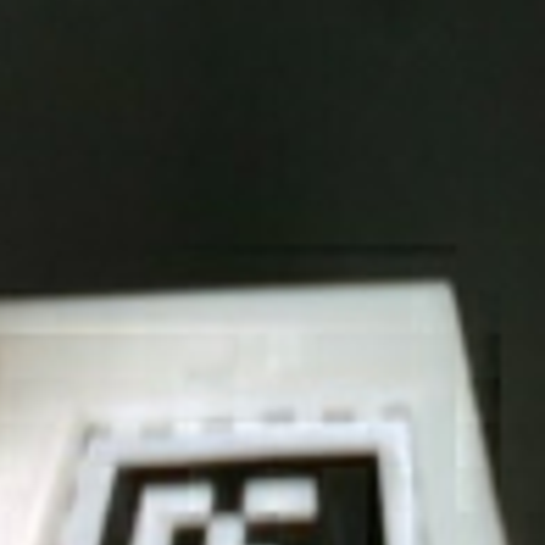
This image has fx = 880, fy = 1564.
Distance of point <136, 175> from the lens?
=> It's about 13.5 centimeters away.
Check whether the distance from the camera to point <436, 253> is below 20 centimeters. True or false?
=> True
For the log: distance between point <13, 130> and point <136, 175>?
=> Just about 1.8 centimeters.
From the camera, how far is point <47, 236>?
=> Estimated at 13.8 centimeters.
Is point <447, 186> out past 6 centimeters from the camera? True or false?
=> True
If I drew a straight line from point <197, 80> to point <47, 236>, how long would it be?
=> roughly 2.7 centimeters
